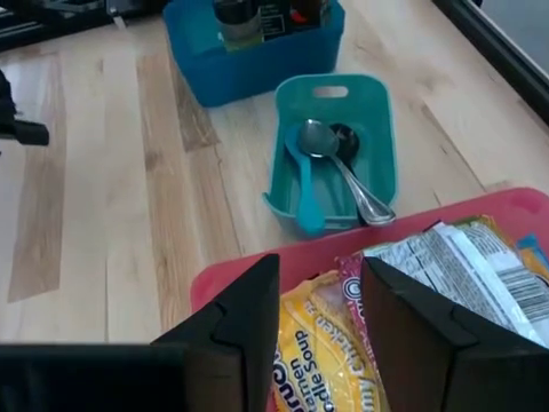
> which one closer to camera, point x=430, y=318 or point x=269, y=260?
point x=430, y=318
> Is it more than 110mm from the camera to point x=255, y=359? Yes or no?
no
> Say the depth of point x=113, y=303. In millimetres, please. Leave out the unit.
322
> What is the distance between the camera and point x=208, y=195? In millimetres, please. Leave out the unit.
370
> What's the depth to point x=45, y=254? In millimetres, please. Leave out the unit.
357
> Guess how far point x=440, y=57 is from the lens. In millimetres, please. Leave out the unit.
433
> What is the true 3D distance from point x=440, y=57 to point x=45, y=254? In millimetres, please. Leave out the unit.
476
